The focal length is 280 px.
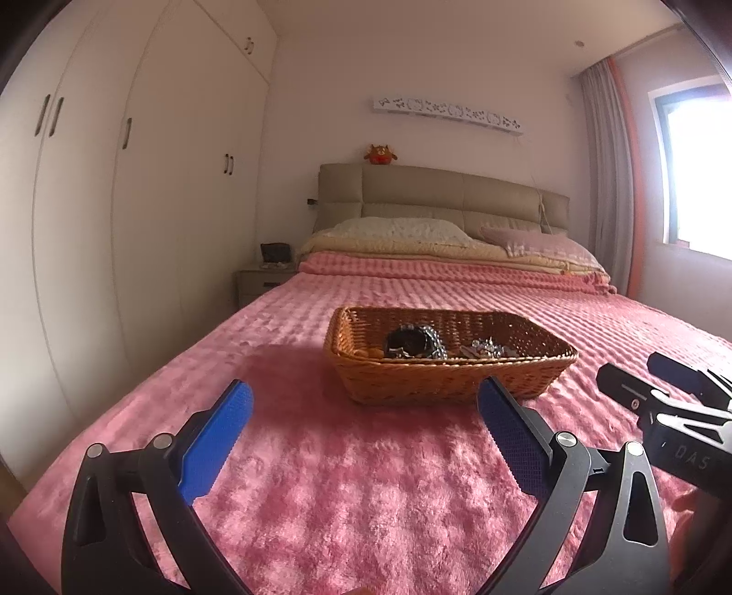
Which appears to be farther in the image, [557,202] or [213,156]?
[557,202]

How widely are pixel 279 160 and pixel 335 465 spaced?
208.9 cm

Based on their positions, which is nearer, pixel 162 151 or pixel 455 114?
pixel 162 151

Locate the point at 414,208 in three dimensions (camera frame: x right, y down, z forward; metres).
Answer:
(0.305, -0.600, 1.710)

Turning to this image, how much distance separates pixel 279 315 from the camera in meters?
0.534

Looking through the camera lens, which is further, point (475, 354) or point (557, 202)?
point (557, 202)

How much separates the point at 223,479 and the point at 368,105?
7.203ft

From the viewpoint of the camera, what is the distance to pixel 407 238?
125.0cm

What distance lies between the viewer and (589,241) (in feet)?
6.007

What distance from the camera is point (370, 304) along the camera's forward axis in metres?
0.646

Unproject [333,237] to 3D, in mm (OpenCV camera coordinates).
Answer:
(-146, -291, 1236)

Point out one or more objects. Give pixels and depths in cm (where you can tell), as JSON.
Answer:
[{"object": "dark bracelet", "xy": [407, 343]}, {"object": "beige headboard", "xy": [439, 192], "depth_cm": 169.9}, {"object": "window", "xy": [695, 174]}, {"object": "pink plush bedspread", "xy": [367, 493], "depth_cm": 16.4}, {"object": "bedside table", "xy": [261, 282], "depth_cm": 167.2}, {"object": "brown wicker basket", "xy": [450, 380], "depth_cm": 24.6}]

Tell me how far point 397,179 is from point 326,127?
2.221ft

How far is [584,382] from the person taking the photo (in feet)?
0.974

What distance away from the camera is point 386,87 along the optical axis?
1643 millimetres

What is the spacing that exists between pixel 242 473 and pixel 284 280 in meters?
1.578

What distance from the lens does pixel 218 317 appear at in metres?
1.487

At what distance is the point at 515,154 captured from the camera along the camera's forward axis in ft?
5.633
